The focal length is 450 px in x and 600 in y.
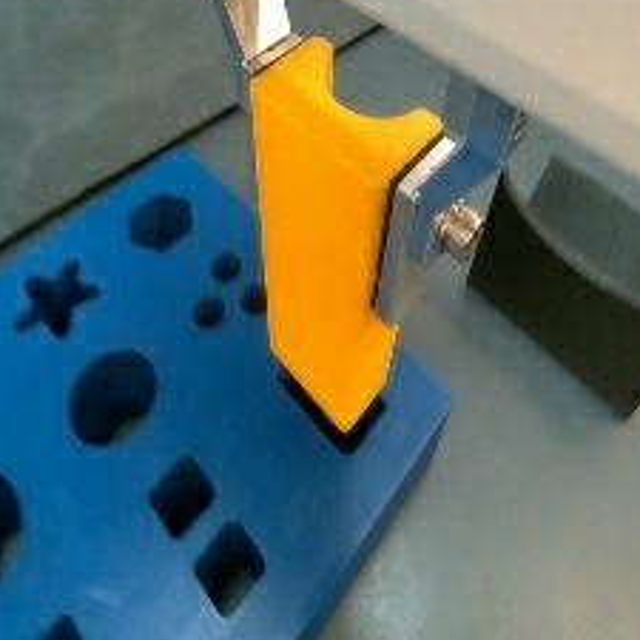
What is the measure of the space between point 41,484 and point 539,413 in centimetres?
27.7

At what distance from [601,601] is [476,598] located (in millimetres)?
64

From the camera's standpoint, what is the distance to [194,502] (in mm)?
226

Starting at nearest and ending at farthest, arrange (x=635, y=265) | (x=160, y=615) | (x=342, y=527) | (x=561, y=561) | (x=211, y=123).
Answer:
(x=160, y=615) < (x=342, y=527) < (x=561, y=561) < (x=635, y=265) < (x=211, y=123)

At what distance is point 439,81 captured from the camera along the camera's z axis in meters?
0.477

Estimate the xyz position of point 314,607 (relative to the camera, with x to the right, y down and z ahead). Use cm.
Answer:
(-0.2, 8.6, 17.5)

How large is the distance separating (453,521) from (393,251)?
0.555ft

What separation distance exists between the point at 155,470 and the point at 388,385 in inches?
4.58

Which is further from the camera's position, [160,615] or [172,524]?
[172,524]

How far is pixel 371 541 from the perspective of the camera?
0.699 feet

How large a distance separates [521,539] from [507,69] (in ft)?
0.738

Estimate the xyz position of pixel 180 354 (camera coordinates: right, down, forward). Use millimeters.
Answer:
(-73, 14, 232)

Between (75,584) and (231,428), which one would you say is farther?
(231,428)

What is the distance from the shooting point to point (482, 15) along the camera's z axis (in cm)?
6.9

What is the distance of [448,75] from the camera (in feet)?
1.586

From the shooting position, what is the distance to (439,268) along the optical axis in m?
0.341

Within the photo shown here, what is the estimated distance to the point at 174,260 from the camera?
0.265m

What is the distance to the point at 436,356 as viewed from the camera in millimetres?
300

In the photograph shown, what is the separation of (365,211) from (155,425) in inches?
5.71

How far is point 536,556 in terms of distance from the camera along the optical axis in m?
0.239

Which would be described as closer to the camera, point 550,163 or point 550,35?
point 550,35

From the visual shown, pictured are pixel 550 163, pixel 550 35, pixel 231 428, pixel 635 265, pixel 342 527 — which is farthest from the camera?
pixel 550 163

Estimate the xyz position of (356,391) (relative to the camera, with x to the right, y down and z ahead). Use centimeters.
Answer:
(1.4, 2.0, 16.7)
